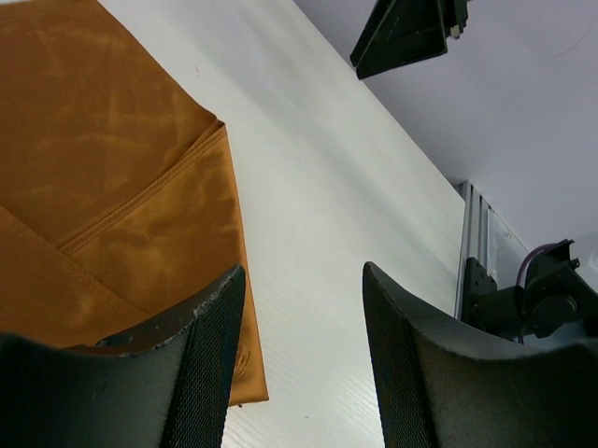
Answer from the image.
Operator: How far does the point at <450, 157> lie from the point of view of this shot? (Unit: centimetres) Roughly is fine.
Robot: 68
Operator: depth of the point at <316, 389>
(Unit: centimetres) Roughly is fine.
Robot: 29
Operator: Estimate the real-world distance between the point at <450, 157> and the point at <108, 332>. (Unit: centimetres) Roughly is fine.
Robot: 64
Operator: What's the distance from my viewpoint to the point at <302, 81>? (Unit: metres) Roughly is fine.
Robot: 0.48
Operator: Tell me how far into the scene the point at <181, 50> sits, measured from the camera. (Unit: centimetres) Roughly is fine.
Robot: 36
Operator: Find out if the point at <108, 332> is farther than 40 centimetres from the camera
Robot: No
